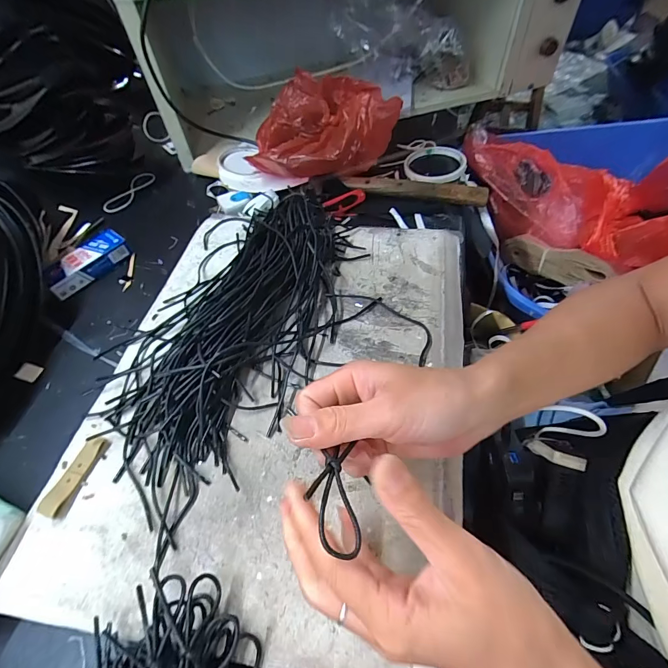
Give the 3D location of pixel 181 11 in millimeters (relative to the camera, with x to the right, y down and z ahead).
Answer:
(-252, -529, 595)

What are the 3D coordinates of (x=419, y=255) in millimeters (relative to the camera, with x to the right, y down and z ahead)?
(91, -86, 409)

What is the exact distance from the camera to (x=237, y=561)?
0.251m

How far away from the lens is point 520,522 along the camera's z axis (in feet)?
1.080

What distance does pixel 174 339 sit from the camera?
34.0cm

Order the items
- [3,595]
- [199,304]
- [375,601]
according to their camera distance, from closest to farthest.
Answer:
1. [375,601]
2. [3,595]
3. [199,304]

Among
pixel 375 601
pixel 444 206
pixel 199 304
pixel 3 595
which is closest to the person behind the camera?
pixel 375 601

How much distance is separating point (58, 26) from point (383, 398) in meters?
0.814

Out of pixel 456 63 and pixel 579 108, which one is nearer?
pixel 456 63

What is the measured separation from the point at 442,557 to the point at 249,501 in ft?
0.495

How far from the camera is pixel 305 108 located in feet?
1.872

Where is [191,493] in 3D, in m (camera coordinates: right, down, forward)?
(-0.106, 0.117, 0.276)

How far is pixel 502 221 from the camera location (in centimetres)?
66.4

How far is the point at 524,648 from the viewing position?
0.158 m

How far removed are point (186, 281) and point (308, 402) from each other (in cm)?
25.8

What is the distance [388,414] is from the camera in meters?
0.199

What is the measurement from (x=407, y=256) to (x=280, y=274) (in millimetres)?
142

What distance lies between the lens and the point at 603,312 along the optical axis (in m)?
0.282

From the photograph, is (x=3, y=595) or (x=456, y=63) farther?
(x=456, y=63)

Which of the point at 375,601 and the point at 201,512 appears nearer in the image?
the point at 375,601

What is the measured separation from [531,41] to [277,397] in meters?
0.679

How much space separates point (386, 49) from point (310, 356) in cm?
60.2

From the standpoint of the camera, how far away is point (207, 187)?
1.834 feet
